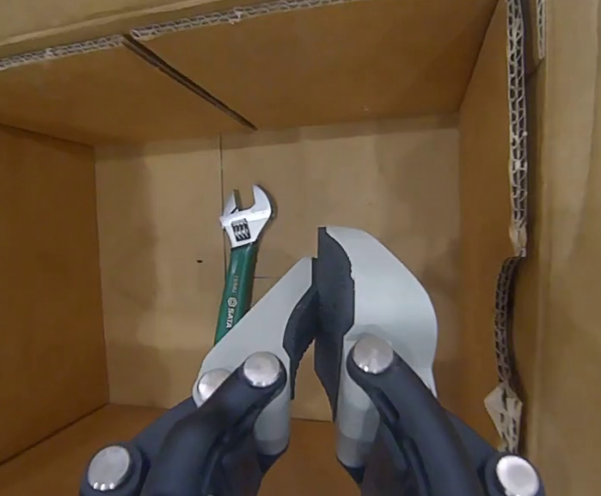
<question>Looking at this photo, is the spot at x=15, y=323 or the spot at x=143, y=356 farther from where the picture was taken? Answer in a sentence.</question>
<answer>Depth comparison of the spot at x=15, y=323 and the spot at x=143, y=356: the farther is the spot at x=143, y=356.</answer>
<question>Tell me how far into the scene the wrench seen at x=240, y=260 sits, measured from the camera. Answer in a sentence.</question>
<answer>From where the picture was taken, the wrench seen at x=240, y=260 is about 31.6cm away.</answer>
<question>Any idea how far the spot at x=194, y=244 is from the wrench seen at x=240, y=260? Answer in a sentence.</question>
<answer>The direct distance between the spot at x=194, y=244 and the wrench seen at x=240, y=260 works out to 4.8cm.</answer>
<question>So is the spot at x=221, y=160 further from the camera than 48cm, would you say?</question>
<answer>no</answer>
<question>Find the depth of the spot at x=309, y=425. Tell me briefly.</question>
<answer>From the lens, the spot at x=309, y=425 is about 30.9cm away.</answer>
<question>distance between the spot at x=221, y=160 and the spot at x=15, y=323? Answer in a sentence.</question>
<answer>The estimated distance from the spot at x=15, y=323 to the spot at x=221, y=160 is 18.4cm.</answer>
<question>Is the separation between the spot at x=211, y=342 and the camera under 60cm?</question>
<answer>yes</answer>
